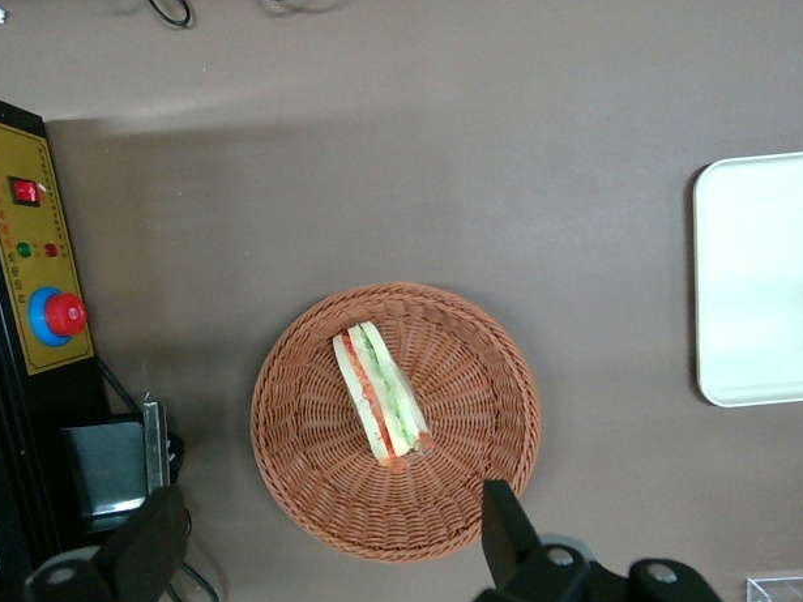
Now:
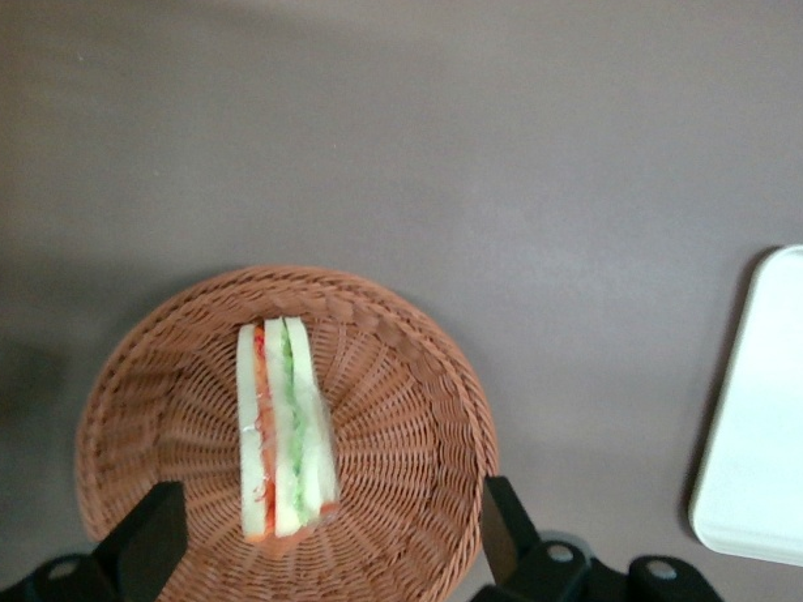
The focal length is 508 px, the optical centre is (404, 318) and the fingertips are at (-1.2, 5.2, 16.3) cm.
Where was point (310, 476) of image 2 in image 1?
[407, 416]
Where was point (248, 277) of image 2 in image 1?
[329, 303]
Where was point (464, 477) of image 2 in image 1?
[514, 399]
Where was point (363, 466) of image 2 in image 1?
[442, 411]
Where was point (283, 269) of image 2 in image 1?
[350, 291]
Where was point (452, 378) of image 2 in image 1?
[484, 331]
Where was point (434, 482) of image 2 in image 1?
[496, 410]
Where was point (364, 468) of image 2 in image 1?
[443, 412]
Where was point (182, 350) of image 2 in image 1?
[298, 365]
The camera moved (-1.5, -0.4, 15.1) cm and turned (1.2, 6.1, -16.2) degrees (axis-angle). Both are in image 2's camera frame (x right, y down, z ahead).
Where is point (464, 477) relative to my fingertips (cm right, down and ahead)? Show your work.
In image 1: (514, 399)
Lens distortion: small
With the camera's turn undone = (514, 399) rotated by (-1.2, -6.1, 16.2) degrees = (432, 428)
Parallax in y = 428 - 477 = -49 px
Pixels from centre = 428 - 318 = 110 px
Depth = (focal length * move down - pixels from centre * move ahead) / parallax = (508 * (-0.4) - 110 * 15.1) / (-49) = (-203.2 - 1661) / (-49) = -1864.2 / (-49) = 38.0 cm
Right of the camera = (x - centre x) * depth / focal length = (464 - 404) * 38.0 / 508 = 4.5 cm
Down from the camera = (y - centre y) * depth / focal length = (477 - 318) * 38.0 / 508 = 11.9 cm
Offset = (right, down, depth) - fingertips = (4.5, 11.9, 38.0) - (-1.2, 5.2, 16.3) = (5.7, 6.7, 21.7) cm
If I closed now, would that point be between the fingertips? no
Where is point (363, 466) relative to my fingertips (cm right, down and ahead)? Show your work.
In image 1: (442, 411)
Lens distortion: small
With the camera's turn undone = (442, 411) rotated by (-1.2, -6.1, 16.2) degrees = (360, 421)
Parallax in y = 421 - 466 = -45 px
Pixels from centre = 421 - 318 = 103 px
Depth = (focal length * move down - pixels from centre * move ahead) / parallax = (508 * (-0.4) - 103 * 15.1) / (-45) = (-203.2 - 1555.3) / (-45) = -1758.5 / (-45) = 39.1 cm
Right of the camera = (x - centre x) * depth / focal length = (363 - 404) * 39.1 / 508 = -3.2 cm
Down from the camera = (y - centre y) * depth / focal length = (466 - 318) * 39.1 / 508 = 11.4 cm
Offset = (right, down, depth) - fingertips = (-3.2, 11.4, 39.1) - (-1.2, 5.2, 16.3) = (-2.0, 6.2, 22.8) cm
If I closed now, would that point be between the fingertips? no
